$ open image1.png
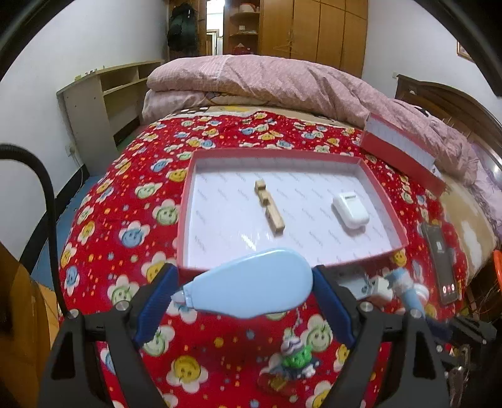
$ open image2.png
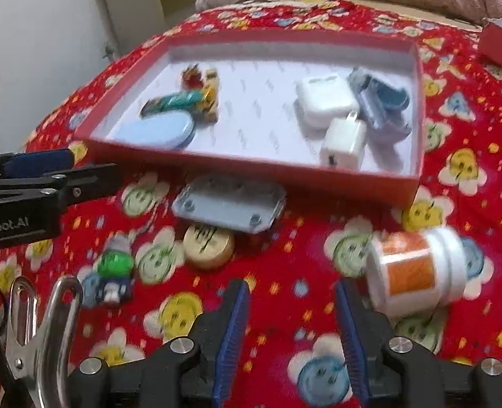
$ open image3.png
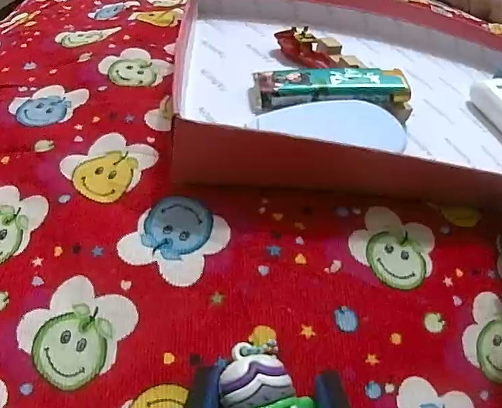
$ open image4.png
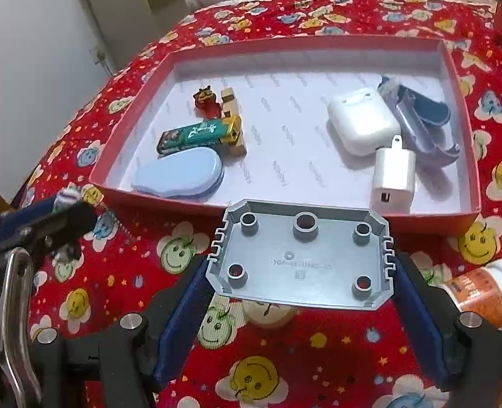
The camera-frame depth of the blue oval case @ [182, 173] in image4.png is 233 mm.
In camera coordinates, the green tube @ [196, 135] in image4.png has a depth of 241 mm.
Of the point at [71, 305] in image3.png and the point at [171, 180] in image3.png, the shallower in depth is the point at [71, 305] in image3.png.
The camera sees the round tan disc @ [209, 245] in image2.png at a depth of 180 mm.
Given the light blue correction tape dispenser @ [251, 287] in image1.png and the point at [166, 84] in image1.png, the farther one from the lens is the point at [166, 84] in image1.png.
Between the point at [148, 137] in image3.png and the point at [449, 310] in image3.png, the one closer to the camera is the point at [449, 310] in image3.png.
